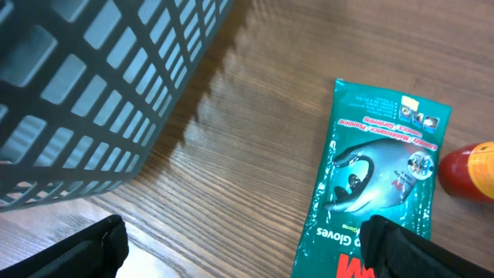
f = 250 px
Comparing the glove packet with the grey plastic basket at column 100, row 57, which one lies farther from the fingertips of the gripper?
the glove packet
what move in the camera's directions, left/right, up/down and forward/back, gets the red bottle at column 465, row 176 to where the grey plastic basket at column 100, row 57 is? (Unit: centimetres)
left: 31.1 cm, up: 8.6 cm, back: 11.1 cm
